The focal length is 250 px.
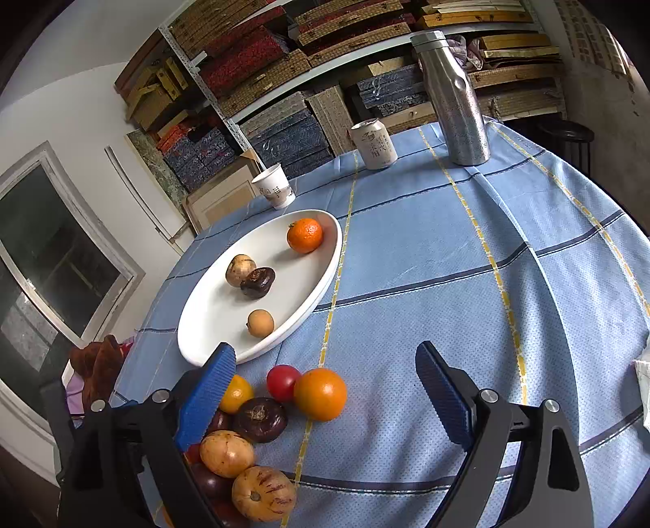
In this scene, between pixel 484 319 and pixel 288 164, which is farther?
pixel 288 164

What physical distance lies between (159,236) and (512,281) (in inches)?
67.14

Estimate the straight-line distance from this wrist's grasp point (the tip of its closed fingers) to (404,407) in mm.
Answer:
75

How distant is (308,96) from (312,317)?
1304 mm

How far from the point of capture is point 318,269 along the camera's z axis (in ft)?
0.934

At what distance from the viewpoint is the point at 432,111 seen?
3.163 ft

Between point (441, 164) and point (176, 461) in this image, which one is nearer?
point (176, 461)

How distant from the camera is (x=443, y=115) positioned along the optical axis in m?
0.277

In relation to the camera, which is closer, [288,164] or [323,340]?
[323,340]

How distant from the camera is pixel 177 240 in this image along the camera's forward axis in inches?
57.06

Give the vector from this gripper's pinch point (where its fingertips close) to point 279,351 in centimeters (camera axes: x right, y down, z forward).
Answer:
(-4.7, 3.7, 10.7)

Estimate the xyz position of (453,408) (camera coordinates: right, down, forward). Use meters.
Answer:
(0.044, 0.046, 0.070)

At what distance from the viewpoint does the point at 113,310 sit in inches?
39.74

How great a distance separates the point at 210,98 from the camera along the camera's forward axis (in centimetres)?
101.5

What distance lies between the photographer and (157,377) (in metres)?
0.311

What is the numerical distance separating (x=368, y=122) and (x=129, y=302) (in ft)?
4.674

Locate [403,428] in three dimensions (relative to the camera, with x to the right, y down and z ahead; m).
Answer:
(0.051, 0.099, 0.137)

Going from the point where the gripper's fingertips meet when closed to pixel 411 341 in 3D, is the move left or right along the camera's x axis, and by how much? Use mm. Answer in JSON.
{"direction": "right", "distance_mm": 64}

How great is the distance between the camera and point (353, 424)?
0.155 metres

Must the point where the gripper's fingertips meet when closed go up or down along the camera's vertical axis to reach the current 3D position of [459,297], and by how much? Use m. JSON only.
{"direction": "up", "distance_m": 0.020}

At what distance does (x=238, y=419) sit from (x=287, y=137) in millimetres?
1360

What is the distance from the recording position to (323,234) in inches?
12.19

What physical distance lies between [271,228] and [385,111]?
1034 millimetres

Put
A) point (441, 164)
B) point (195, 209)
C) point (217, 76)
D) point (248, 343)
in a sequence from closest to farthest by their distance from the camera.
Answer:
point (248, 343)
point (441, 164)
point (217, 76)
point (195, 209)

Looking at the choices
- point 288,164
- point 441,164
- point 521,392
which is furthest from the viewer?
point 288,164

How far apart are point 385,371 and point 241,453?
0.413ft

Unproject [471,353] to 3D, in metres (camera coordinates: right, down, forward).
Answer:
(0.101, 0.053, 0.147)
